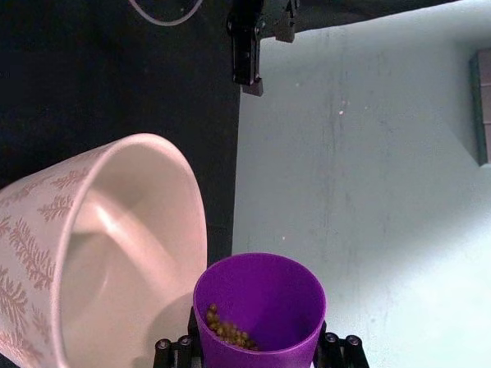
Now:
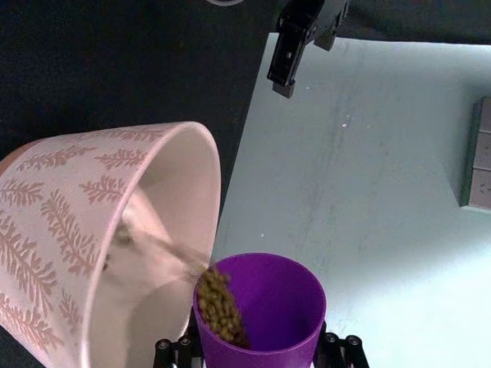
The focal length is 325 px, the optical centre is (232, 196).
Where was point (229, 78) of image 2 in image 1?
[208, 92]
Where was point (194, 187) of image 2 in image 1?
[173, 197]
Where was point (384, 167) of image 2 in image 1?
[391, 144]
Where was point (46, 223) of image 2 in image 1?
[13, 249]
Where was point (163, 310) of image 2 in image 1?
[167, 320]
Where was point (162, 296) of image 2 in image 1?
[164, 308]
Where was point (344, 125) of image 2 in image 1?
[341, 112]
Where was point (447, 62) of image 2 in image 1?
[432, 26]
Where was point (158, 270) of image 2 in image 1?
[157, 284]
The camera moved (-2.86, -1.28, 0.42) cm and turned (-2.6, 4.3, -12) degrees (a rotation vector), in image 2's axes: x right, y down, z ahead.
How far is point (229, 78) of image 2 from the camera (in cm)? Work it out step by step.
Match in image 1: (208, 92)
Lens distortion: small
Without the rotation = (208, 92) rotated by (2.6, -4.3, 12) degrees = (207, 70)
Disparity in x = 207 - 229 = -22 px
Pixels from centre = 207 - 232 = -25 px
Depth = (focal length * move right - pixels from centre * move ahead) / disparity = (325 * (-2.86) - (-25) * 0.42) / (-22) = (-929.5 - (-10.5)) / (-22) = -919 / (-22) = 41.8 cm
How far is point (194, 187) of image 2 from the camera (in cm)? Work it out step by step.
Match in image 1: (173, 197)
Lens distortion: small
Without the rotation = (173, 197) rotated by (2.6, -4.3, 12) degrees = (150, 167)
Disparity in x = 150 - 194 = -44 px
Pixels from centre = 150 - 232 = -82 px
Depth = (focal length * move right - pixels from centre * move ahead) / disparity = (325 * (-2.86) - (-82) * 0.42) / (-44) = (-929.5 - (-34.44)) / (-44) = -895.06 / (-44) = 20.3 cm
